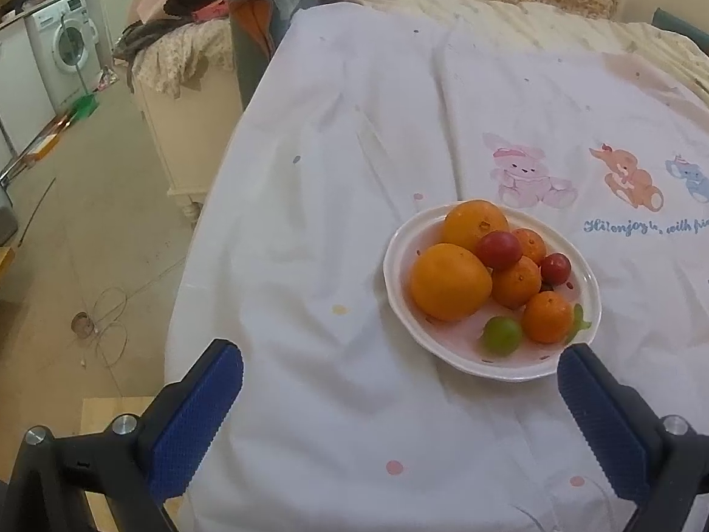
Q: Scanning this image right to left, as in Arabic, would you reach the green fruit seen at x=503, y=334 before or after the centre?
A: before
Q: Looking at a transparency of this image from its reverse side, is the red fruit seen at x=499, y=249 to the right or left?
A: left
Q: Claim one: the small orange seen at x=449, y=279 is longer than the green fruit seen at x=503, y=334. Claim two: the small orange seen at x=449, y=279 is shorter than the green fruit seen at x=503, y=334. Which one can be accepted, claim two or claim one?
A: claim one
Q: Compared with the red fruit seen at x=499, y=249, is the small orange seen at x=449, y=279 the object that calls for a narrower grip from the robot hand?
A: no
